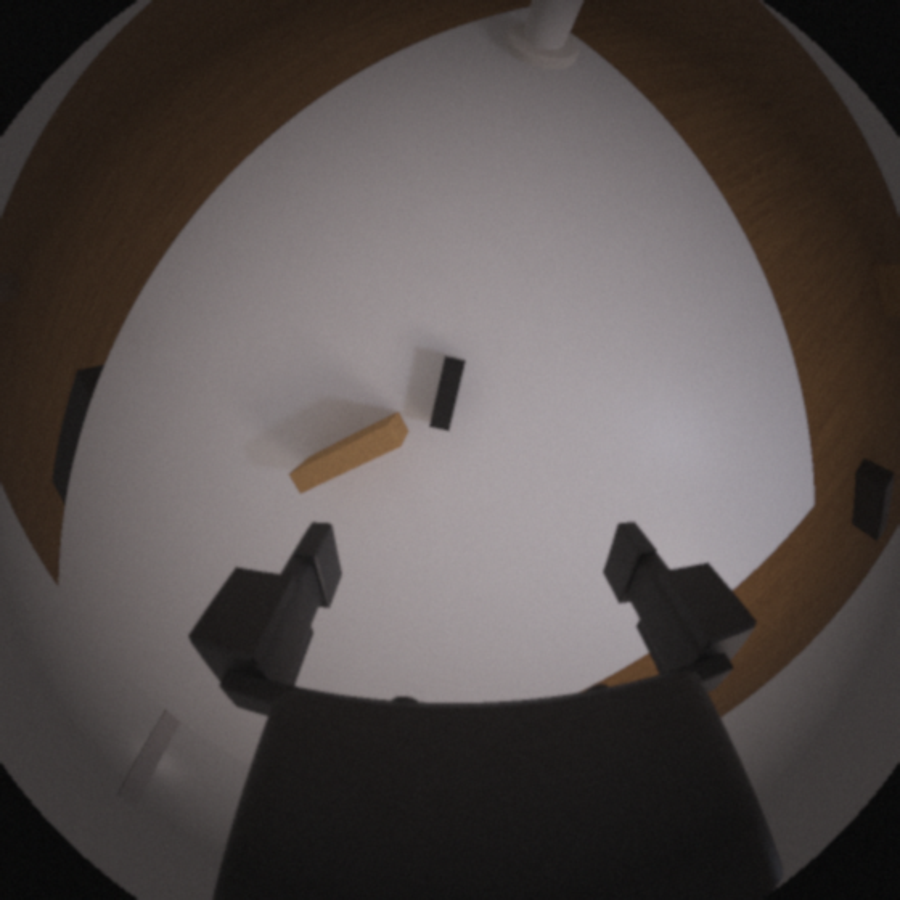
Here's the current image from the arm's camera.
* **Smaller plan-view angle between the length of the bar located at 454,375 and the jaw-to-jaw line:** 78°
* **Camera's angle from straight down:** 18°
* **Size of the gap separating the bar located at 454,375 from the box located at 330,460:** 2.4 cm
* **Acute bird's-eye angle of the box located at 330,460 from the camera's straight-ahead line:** 63°
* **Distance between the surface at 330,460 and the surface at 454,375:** 13.6 cm
